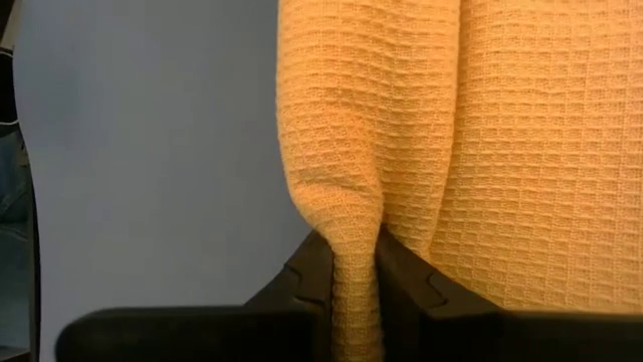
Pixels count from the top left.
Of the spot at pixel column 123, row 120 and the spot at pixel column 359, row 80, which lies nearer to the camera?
The spot at pixel column 359, row 80.
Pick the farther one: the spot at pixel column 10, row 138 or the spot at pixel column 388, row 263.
The spot at pixel column 10, row 138.
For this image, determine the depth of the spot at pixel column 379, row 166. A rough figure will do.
10cm.
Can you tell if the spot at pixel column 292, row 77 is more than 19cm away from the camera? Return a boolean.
False
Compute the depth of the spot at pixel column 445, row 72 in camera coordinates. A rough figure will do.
10cm.
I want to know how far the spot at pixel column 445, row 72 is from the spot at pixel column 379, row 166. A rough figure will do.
3cm.
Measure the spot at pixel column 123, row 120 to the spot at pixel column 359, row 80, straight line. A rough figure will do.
10cm.
